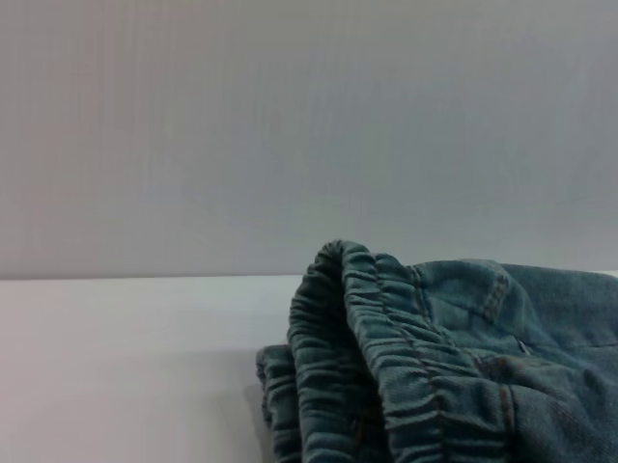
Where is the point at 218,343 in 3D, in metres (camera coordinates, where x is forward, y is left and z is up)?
(0.320, 0.046, -0.060)

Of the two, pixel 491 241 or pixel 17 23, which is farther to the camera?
pixel 491 241

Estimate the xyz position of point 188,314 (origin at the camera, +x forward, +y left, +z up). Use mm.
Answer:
(342, 66, -47)

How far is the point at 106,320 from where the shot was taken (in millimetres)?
326

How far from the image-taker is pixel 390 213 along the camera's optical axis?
1.328 feet

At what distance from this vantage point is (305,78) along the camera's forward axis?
13.64 inches

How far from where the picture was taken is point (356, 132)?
370 mm

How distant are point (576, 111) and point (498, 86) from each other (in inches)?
2.58

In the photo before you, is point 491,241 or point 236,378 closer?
point 236,378

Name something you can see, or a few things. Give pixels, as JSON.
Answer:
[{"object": "gathered waistband", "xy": [386, 377]}]

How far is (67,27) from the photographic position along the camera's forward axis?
1.000 ft

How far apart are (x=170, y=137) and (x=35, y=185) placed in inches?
3.17

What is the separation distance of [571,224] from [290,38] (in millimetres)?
263

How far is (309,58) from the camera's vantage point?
342 millimetres

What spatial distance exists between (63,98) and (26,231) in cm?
8.3

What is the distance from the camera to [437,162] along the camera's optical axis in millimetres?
396

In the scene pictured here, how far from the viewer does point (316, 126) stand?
0.362 m
